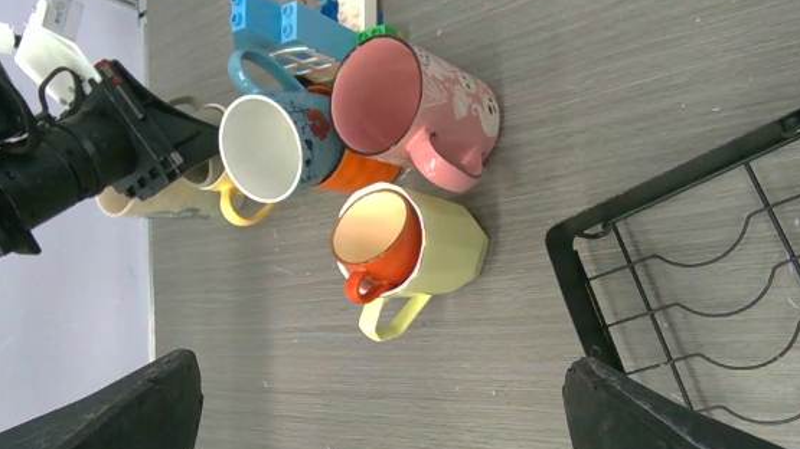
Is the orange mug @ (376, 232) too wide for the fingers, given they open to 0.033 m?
Yes
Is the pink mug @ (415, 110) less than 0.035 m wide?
No
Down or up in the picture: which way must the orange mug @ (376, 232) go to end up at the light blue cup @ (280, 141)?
Up
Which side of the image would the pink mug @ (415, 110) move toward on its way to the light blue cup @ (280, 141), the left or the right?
Left
